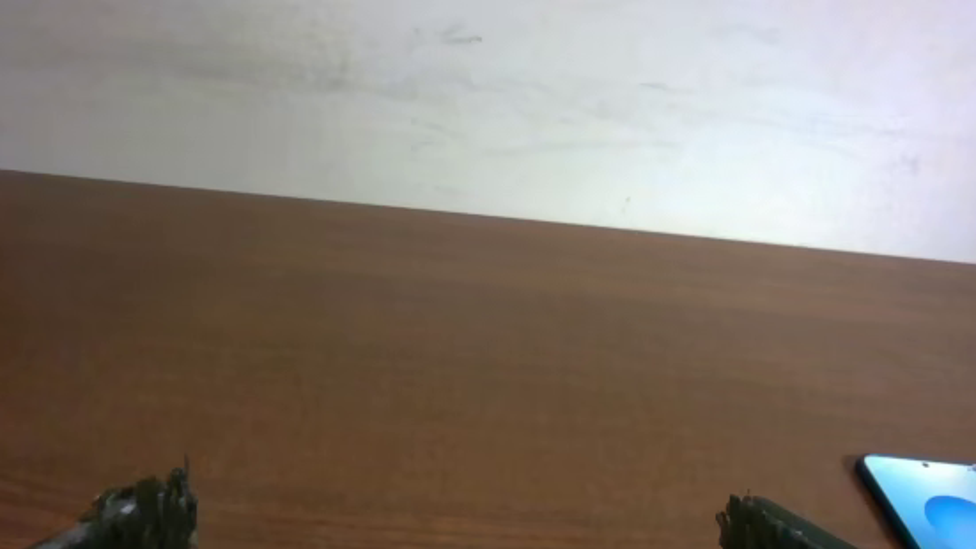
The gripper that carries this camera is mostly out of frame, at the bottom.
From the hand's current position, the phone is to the right.
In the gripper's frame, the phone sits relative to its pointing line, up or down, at 0.158 m down.
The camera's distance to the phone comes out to 0.303 m.
